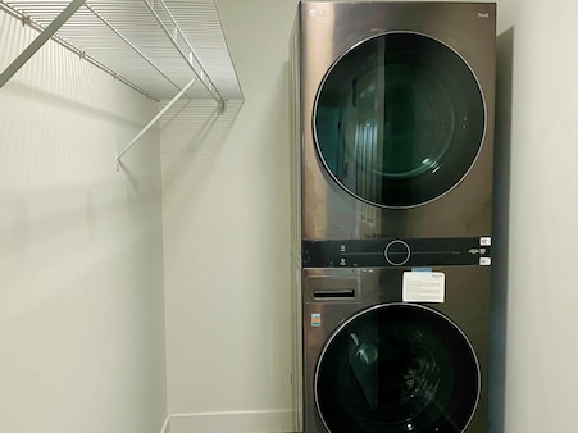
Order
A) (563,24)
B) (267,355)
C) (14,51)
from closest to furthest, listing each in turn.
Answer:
(14,51)
(563,24)
(267,355)

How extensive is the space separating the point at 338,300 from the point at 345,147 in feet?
1.81

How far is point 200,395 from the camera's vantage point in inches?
108

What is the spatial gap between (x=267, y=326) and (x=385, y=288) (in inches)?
38.9

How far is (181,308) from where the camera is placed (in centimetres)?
270

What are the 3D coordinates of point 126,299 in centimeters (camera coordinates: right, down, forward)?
(-59, 30, 193)

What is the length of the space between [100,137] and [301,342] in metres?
1.00

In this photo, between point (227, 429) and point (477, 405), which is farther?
point (227, 429)

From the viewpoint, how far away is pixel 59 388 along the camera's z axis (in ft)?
4.17

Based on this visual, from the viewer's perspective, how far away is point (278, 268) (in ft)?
8.81

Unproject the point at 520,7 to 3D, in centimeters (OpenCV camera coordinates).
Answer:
(84, -75, 189)

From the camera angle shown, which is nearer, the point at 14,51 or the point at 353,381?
the point at 14,51

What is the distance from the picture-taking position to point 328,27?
1.84 m

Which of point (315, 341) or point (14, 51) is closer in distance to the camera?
point (14, 51)

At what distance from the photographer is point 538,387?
5.78 feet

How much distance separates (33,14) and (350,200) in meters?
1.13

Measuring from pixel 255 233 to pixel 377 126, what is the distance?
102cm

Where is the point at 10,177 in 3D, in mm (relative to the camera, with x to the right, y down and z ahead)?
(-547, -76, 1053)

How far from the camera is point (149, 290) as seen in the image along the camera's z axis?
91.5 inches

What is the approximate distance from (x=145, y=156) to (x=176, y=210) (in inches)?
16.8

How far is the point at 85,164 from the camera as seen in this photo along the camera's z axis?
1.50 metres

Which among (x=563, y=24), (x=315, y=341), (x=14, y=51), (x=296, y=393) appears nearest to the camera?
(x=14, y=51)

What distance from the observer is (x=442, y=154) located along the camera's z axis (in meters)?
1.88
